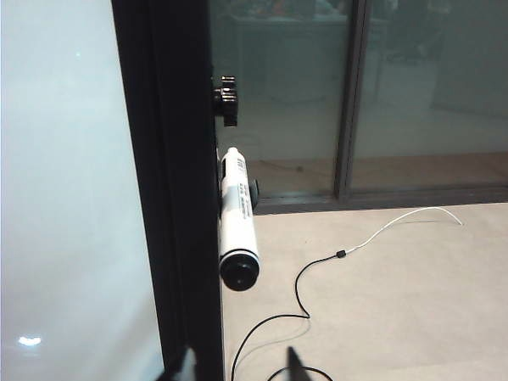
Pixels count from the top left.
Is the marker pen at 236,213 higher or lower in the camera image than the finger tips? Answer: higher
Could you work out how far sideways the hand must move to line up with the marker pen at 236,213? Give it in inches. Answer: left by 0.4
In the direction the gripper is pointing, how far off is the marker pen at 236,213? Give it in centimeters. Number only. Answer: 8.4
